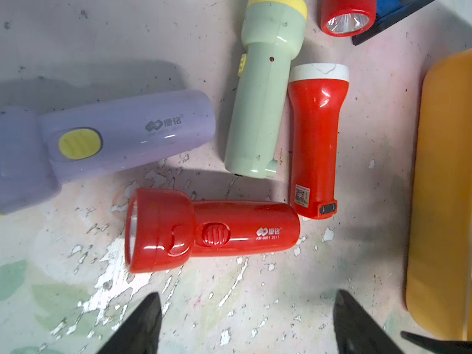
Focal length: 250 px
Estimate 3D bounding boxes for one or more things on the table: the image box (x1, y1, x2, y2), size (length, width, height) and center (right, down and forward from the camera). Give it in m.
red flashlight: [125, 189, 300, 273]; [0.117, 0.040, 0.045]; [-0.012, 0.025, 0.180] m

